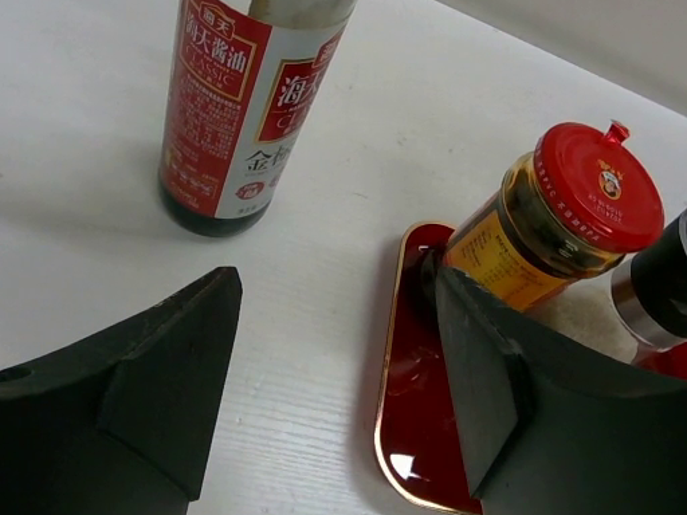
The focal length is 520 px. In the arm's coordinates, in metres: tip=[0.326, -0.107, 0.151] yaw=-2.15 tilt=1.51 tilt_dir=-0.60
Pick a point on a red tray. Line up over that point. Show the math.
Red tray: at (417, 448)
Going straight down, the gripper lands at: (231, 409)
Gap right in the picture ≈ 0.100 m
Gap up in the picture ≈ -0.010 m
Picture right, in the arm's axes = (cos(yaw), sin(yaw)) = (cos(-2.15), sin(-2.15)) = (-0.547, -0.837)
Picture up, in the arm's axes = (-sin(yaw), cos(yaw)) = (0.837, -0.547)
Move = gap right × picture right + gap up × picture up = 0.100 × (-0.547, -0.837) + (-0.010) × (0.837, -0.547) = (-0.063, -0.078) m
New position = tip + move = (0.326, -0.107) + (-0.063, -0.078) = (0.263, -0.185) m
Distance to move = √((-0.063)² + (-0.078)²) = 0.100 m
Lined up before moving (within 0.02 m)? 0.100 ≥ 0.02, so no
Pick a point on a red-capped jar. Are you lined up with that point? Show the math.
Red-capped jar: at (574, 205)
Going straight down, the gripper lands at: (231, 409)
Gap right in the picture ≈ 0.103 m
Gap up in the picture ≈ 0.056 m
Picture right, in the arm's axes = (cos(yaw), sin(yaw)) = (cos(-2.15), sin(-2.15)) = (-0.547, -0.837)
Picture up, in the arm's axes = (-sin(yaw), cos(yaw)) = (0.837, -0.547)
Move = gap right × picture right + gap up × picture up = 0.103 × (-0.547, -0.837) + 0.056 × (0.837, -0.547) = (-0.009, -0.117) m
New position = tip + move = (0.326, -0.107) + (-0.009, -0.117) = (0.317, -0.224) m
Distance to move = √((-0.009)² + (-0.117)²) = 0.117 m
Lined up (within 0.02 m)? 0.117 ≥ 0.02, so no
